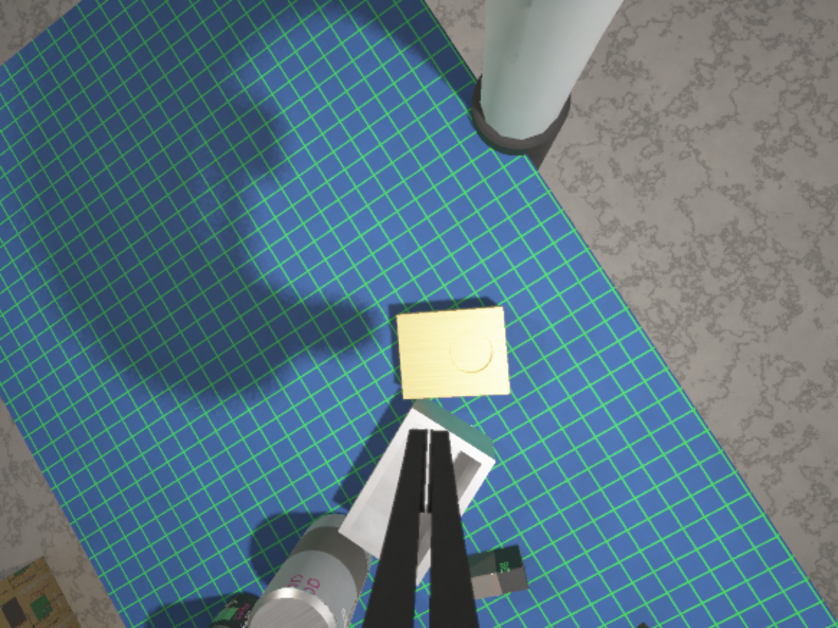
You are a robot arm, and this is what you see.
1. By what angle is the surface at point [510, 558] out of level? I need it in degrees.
90
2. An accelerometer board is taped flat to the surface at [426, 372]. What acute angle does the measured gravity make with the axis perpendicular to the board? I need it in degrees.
0
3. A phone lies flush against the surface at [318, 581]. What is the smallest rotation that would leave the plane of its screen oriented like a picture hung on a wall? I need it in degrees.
0
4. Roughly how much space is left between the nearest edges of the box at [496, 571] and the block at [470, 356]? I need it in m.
0.156
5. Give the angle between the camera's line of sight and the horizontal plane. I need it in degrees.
82
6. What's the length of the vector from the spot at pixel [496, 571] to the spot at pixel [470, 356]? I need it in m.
0.196
